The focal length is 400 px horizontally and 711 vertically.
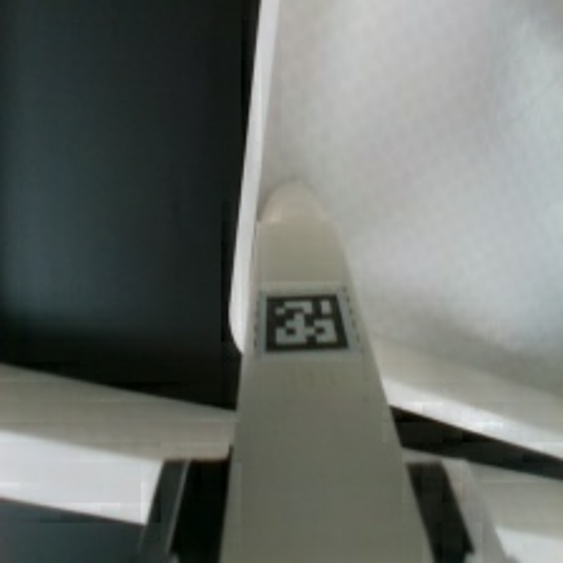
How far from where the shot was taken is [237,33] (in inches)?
6.77

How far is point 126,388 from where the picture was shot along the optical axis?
20.6 cm

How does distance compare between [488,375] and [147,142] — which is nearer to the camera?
[147,142]

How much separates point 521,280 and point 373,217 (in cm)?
7.8

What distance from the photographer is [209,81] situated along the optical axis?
17.6 cm

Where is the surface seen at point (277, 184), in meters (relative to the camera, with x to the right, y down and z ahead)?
(-0.004, -0.024, 0.185)

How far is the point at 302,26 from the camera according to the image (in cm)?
17.1

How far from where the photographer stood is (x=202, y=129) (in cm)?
18.0

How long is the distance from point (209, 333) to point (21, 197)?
93 millimetres

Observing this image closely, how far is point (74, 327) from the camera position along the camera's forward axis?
19.9cm

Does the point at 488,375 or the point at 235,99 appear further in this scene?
the point at 488,375

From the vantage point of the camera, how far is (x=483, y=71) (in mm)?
177

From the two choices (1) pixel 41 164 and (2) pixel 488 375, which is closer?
(1) pixel 41 164

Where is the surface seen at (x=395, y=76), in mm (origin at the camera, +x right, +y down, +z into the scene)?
(49, -50, 177)

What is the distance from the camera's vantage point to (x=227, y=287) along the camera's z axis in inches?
7.74

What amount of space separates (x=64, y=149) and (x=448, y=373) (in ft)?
0.64

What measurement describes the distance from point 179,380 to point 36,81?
0.330 ft

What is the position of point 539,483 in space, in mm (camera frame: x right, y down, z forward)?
(137, 63, 215)

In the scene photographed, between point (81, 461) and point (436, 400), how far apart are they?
6.21 inches

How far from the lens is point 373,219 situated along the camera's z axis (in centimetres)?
19.0

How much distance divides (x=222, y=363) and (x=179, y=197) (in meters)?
0.05
